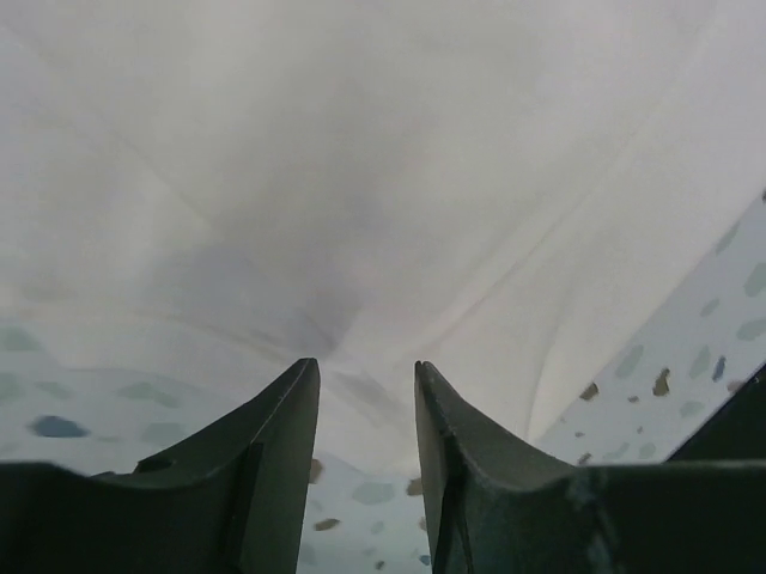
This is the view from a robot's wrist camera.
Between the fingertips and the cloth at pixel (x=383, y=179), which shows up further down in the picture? the fingertips
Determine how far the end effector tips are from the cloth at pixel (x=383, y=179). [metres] 0.072 metres
